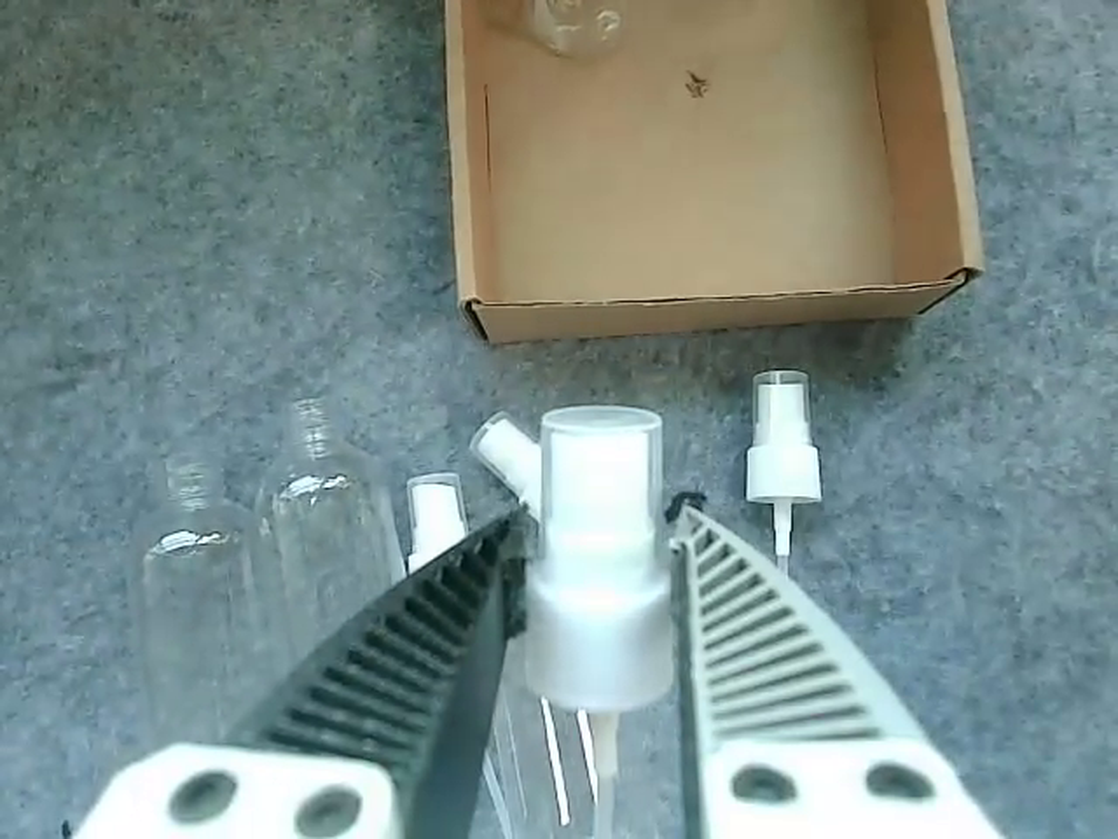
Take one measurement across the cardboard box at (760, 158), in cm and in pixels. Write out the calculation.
Real size: about 15.3 cm
Endpoints: (453, 172), (968, 149)
Size in the image = sqrt((968 - 453)^2 + (172 - 149)^2) = 516 px
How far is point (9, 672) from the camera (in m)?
0.266
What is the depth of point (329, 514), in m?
0.269
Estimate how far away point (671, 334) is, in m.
0.272
